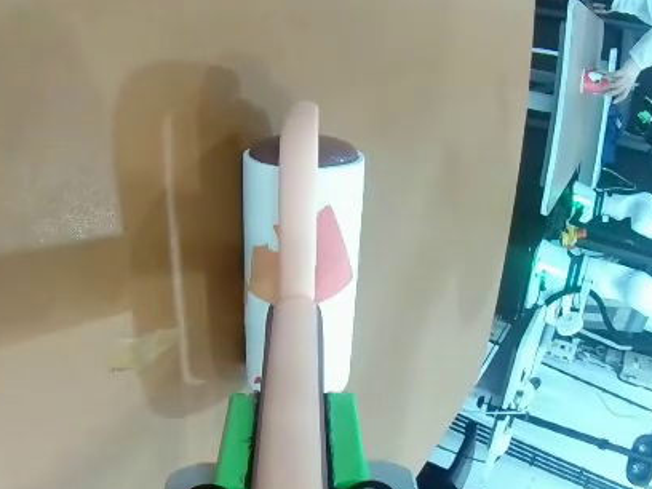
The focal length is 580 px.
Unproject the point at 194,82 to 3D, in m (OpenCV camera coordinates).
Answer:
(-0.042, -0.053, 0.180)

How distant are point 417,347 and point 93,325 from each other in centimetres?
34.8

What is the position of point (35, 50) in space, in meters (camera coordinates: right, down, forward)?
(-0.071, -0.050, 0.127)

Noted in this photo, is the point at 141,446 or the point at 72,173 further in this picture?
the point at 141,446

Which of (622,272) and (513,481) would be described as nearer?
(622,272)

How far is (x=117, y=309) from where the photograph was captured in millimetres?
173

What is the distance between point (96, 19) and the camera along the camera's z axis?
0.462 ft

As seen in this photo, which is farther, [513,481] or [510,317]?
[513,481]

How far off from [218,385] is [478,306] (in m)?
0.472

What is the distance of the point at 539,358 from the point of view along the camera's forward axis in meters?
2.234

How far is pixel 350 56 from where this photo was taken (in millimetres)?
266

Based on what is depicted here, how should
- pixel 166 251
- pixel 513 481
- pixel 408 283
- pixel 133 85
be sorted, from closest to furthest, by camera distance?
pixel 133 85 → pixel 166 251 → pixel 408 283 → pixel 513 481

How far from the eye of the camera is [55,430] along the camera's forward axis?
15.7cm

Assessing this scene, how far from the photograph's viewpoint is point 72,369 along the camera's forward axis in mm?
161

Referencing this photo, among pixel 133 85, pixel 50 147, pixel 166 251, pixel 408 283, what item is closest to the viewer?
pixel 50 147

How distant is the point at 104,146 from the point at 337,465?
10.7cm

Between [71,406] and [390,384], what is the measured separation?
303mm

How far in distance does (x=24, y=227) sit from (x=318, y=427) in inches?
3.54

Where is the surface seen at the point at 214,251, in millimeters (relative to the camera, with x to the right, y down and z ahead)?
(-41, 3, 210)

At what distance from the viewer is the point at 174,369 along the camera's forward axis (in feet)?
0.671

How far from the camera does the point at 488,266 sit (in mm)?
650

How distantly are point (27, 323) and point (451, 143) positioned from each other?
34.8cm

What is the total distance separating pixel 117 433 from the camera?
0.183 meters
